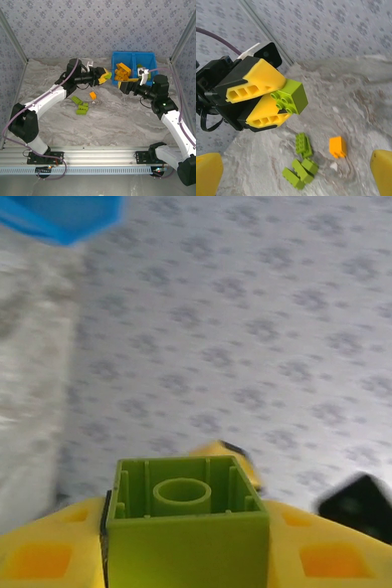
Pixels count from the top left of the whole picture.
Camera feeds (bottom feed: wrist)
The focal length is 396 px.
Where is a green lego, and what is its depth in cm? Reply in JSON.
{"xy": [188, 535], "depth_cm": 7.3}
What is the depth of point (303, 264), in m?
0.622
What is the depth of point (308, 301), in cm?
62.6
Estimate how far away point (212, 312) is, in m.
0.659
